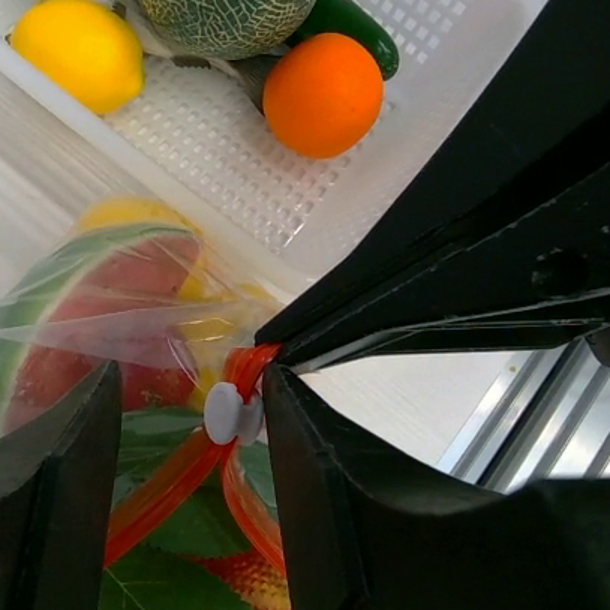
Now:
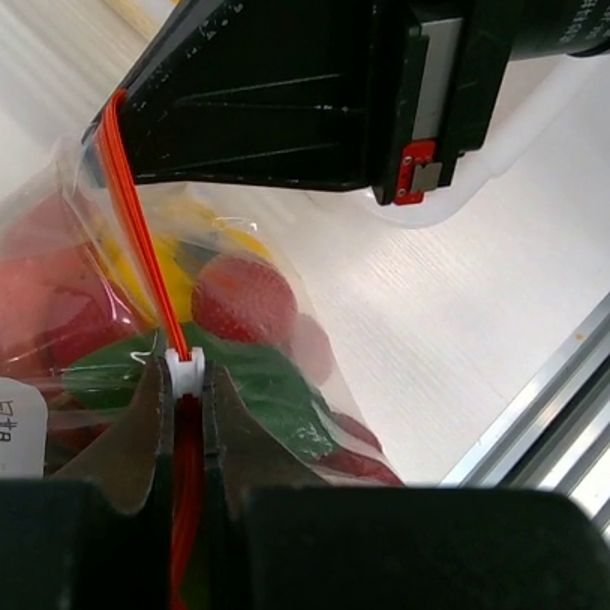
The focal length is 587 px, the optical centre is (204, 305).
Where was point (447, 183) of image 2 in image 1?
moved
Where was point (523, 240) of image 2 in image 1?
hidden
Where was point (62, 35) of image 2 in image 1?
[0, 136]
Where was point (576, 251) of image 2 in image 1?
hidden
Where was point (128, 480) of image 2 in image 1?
on the gripper
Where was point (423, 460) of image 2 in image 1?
hidden
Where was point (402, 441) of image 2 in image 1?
hidden
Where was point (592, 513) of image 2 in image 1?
on the gripper
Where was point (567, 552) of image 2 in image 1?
on the gripper
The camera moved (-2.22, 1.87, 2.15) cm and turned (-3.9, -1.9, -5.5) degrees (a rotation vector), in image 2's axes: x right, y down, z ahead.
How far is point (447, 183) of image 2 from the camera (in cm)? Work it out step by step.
In image 1: it moved, so can't triangulate
Depth ≈ 14.6 cm
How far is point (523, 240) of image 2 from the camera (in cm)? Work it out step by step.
In image 1: hidden, so can't triangulate
Depth ≈ 38.6 cm
